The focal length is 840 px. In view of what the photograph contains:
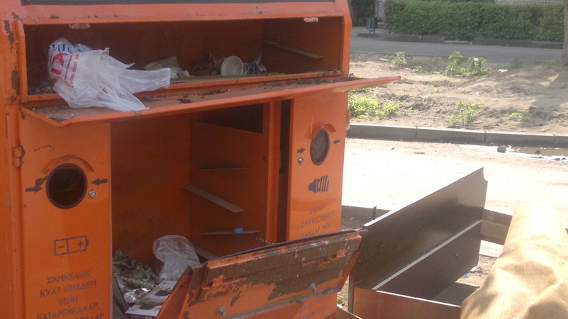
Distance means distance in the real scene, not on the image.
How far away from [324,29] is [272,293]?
1.53 m

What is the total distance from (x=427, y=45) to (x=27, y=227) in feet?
84.7

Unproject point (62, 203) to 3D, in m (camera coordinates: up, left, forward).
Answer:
(-0.16, 0.84, 3.11)

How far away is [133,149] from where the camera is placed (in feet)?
14.6

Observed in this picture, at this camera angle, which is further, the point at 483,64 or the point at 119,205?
the point at 483,64

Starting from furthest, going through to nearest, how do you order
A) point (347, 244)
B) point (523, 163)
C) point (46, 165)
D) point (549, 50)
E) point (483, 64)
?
1. point (549, 50)
2. point (483, 64)
3. point (523, 163)
4. point (347, 244)
5. point (46, 165)

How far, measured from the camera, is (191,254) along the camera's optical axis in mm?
4450

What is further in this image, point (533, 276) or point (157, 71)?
point (533, 276)

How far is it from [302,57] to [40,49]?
4.72ft

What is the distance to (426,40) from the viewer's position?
30014 millimetres

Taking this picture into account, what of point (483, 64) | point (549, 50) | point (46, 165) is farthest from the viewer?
point (549, 50)

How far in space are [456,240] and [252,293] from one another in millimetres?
2704

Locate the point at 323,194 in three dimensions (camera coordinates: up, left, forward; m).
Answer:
(-0.18, -0.20, 4.26)

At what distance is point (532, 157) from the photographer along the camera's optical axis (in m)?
10.9

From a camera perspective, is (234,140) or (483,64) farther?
(483,64)

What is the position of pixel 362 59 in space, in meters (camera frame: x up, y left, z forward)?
(2.41, -1.87, 20.79)

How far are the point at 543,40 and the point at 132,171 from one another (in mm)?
25717

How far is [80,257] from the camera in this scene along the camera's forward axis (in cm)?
306

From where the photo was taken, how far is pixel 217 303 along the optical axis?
10.5ft

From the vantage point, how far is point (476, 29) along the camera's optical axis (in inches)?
1170

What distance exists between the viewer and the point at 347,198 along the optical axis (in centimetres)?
824

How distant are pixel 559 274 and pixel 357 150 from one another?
22.4ft

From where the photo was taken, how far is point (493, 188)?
8.93m
